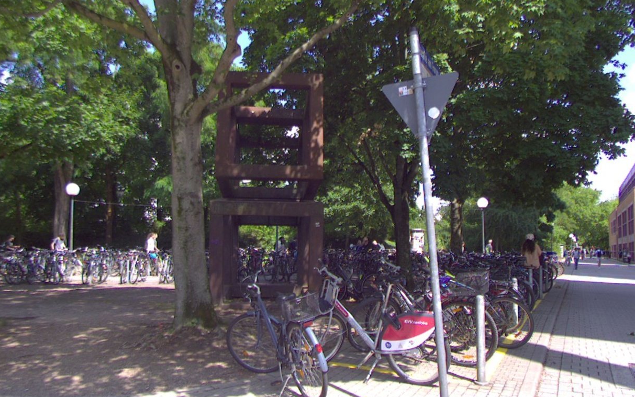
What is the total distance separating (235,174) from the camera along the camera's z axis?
34.2 feet

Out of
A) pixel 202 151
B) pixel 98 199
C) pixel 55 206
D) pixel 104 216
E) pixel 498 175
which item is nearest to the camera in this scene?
pixel 202 151

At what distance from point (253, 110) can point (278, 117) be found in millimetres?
627

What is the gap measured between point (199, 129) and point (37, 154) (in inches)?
336

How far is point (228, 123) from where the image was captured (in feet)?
41.5

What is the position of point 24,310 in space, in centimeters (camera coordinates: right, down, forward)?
(-609, 224, 1044)

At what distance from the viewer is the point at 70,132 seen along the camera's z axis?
41.2 ft

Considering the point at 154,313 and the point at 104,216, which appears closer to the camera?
the point at 154,313

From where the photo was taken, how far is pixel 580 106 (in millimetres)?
11993

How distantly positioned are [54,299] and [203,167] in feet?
26.0

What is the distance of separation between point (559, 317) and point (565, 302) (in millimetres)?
3077

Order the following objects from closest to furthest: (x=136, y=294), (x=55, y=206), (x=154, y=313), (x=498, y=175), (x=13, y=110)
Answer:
(x=154, y=313) < (x=13, y=110) < (x=136, y=294) < (x=498, y=175) < (x=55, y=206)

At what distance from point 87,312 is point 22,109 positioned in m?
4.93

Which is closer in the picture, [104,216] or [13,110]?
[13,110]

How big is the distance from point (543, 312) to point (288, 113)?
7.04 metres

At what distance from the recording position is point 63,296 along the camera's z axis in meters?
13.2

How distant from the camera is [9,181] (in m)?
30.8

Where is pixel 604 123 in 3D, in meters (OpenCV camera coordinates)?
(6.43, -1.60, 12.07)

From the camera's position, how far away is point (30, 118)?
12868mm

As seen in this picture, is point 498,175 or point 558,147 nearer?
point 558,147

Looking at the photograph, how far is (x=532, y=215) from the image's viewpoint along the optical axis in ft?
147

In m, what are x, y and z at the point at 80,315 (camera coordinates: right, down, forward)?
(-4.55, 2.16, 9.69)

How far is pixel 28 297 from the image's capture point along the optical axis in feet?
41.6
